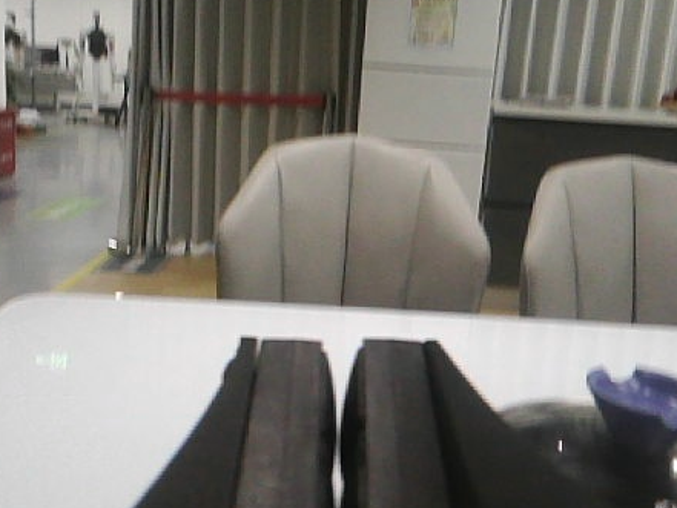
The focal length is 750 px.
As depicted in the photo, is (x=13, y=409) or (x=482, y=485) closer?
(x=482, y=485)

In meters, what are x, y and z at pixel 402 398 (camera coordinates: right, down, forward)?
(0.009, 0.019, 0.101)

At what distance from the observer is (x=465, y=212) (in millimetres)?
1329

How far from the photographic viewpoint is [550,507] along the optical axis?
0.078 metres

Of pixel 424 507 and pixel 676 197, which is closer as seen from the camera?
pixel 424 507

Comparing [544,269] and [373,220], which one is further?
[373,220]

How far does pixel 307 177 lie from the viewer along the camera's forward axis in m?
1.370

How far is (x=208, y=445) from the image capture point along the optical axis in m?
0.088

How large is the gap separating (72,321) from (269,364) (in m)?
0.771

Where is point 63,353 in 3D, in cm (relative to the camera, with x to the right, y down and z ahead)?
(-26.5, 9.6, 74.0)

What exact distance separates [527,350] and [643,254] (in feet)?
2.151

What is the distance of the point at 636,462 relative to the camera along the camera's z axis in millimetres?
384

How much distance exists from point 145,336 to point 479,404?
2.420 feet

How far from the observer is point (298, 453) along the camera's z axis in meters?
0.089

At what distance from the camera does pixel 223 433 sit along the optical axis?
9.0 centimetres

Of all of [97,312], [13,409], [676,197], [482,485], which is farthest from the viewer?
[676,197]

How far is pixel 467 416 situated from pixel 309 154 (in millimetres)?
1302

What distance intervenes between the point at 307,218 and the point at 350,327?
1.726 feet

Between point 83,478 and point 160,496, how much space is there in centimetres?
49.7

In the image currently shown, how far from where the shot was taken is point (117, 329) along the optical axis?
81.2 cm

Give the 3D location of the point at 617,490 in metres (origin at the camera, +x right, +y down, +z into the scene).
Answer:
(0.133, 0.112, 0.367)

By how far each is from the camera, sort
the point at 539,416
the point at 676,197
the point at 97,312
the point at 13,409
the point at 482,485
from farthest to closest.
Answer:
the point at 676,197, the point at 97,312, the point at 13,409, the point at 539,416, the point at 482,485

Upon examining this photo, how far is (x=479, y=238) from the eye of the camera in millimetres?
1295
